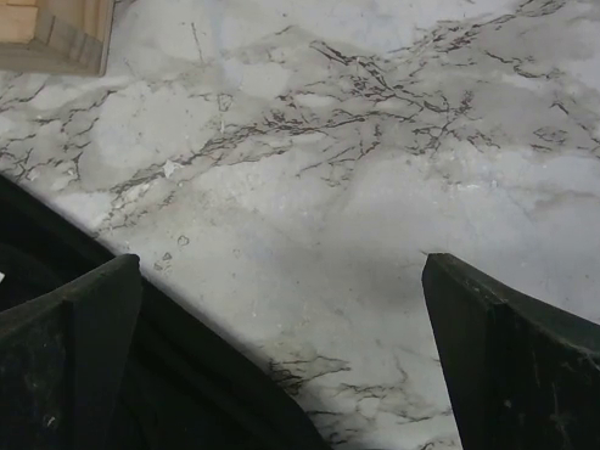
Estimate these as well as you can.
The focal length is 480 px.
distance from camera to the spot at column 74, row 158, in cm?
around 25.0 cm
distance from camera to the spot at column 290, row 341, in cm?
around 23.4 cm
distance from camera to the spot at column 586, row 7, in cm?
around 20.4 cm
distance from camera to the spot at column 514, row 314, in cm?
around 9.3 cm
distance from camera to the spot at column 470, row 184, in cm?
around 21.6 cm
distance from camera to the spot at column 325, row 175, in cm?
around 22.7 cm
